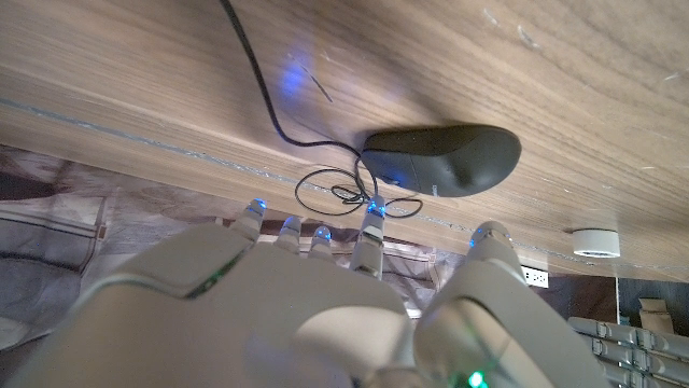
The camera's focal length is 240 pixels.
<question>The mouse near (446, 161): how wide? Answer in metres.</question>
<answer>0.049</answer>
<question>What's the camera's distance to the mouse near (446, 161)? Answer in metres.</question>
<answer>0.154</answer>
